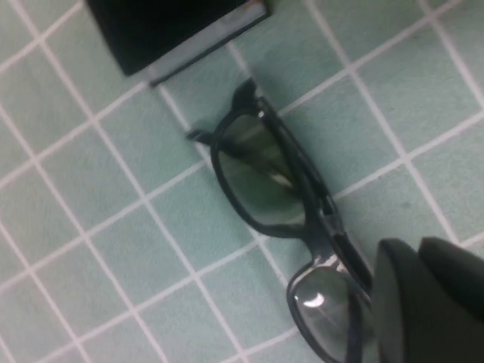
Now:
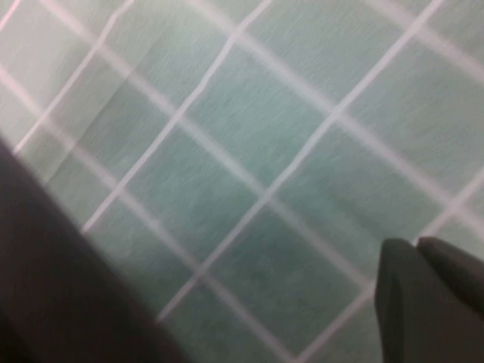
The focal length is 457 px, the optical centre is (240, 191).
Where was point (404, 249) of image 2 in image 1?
on the gripper
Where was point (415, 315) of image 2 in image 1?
on the gripper
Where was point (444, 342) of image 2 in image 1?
on the gripper
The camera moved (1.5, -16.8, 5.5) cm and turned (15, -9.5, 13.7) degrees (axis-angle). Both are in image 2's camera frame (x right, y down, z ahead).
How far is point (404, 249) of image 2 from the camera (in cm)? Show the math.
In image 1: it moves with the camera, so can't triangulate
Depth by eye ≈ 10.7 cm
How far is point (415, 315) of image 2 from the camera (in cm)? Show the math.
In image 1: it moves with the camera, so can't triangulate
Depth by eye ≈ 7.7 cm
